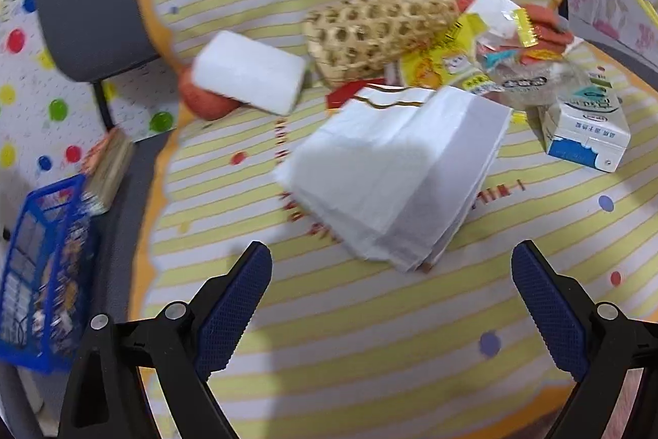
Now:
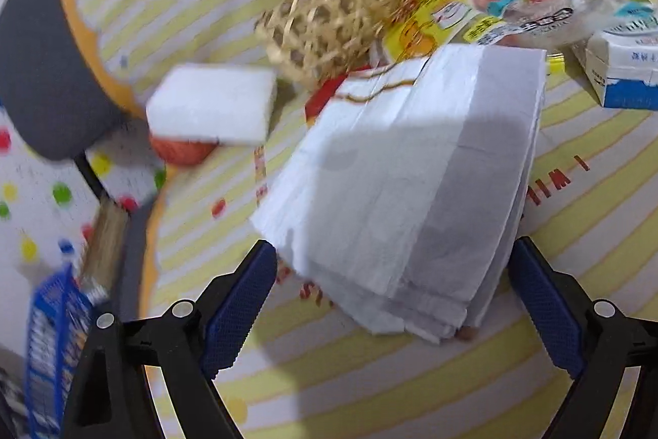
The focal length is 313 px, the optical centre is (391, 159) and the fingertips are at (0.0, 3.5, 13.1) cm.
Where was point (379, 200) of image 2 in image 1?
[383, 176]
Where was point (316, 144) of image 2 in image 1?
[337, 128]
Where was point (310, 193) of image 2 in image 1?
[330, 162]
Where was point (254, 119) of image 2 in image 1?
[286, 95]
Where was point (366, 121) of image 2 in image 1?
[380, 123]
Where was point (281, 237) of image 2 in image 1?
[299, 190]
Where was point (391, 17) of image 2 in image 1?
[410, 47]
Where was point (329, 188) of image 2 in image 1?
[346, 162]
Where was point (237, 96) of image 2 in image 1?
[274, 73]
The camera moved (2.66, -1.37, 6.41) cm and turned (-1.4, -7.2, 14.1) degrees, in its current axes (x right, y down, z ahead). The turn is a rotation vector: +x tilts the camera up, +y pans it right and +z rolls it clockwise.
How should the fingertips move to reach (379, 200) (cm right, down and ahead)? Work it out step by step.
Same point in image 1: (383, 176)
Lens distortion: small
Corrected for the turn = (383, 176) rotated by (1.4, 7.2, -14.1) degrees = (426, 165)
Disparity in x = 426 - 379 = 47 px
Pixels from centre = 426 - 391 = 35 px
Depth = (focal length * move right - pixels from centre * move ahead) / disparity = (313 * 2.66 - 35 * 6.41) / 47 = (832.58 - 224.35) / 47 = 608.23 / 47 = 12.9 cm
Right of the camera = (x - centre x) * depth / focal length = (379 - 391) * 12.9 / 313 = -0.5 cm
Down from the camera = (y - centre y) * depth / focal length = (200 - 159) * 12.9 / 313 = 1.7 cm
From the fingertips = (right, down, depth) - fingertips = (-0.5, 1.7, 12.9) - (0.0, 3.5, 13.1) = (-0.5, -1.8, -0.2) cm
Between the fingers? maybe
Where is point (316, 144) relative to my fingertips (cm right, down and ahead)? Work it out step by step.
Same point in image 1: (337, 128)
Lens distortion: small
Corrected for the turn = (337, 128) rotated by (1.4, 7.2, -14.1) degrees = (370, 130)
Disparity in x = 370 - 316 = 54 px
Pixels from centre = 370 - 391 = -21 px
Depth = (focal length * move right - pixels from centre * move ahead) / disparity = (313 * 2.66 - (-21) * 6.41) / 54 = (832.58 - (-134.61)) / 54 = 967.19 / 54 = 17.9 cm
Right of the camera = (x - centre x) * depth / focal length = (316 - 391) * 17.9 / 313 = -4.3 cm
Down from the camera = (y - centre y) * depth / focal length = (144 - 159) * 17.9 / 313 = -0.9 cm
From the fingertips = (right, down, depth) - fingertips = (-4.3, -0.9, 17.9) - (0.0, 3.5, 13.1) = (-4.3, -4.4, 4.8) cm
Between the fingers? no
